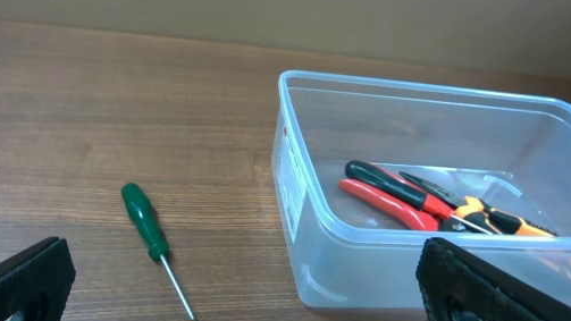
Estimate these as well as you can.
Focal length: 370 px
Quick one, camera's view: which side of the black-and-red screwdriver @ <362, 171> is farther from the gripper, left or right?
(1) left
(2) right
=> (2) right
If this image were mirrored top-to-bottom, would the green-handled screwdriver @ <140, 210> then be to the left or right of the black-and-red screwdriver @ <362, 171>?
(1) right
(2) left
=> (2) left
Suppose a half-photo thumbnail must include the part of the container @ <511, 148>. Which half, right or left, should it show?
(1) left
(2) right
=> (2) right
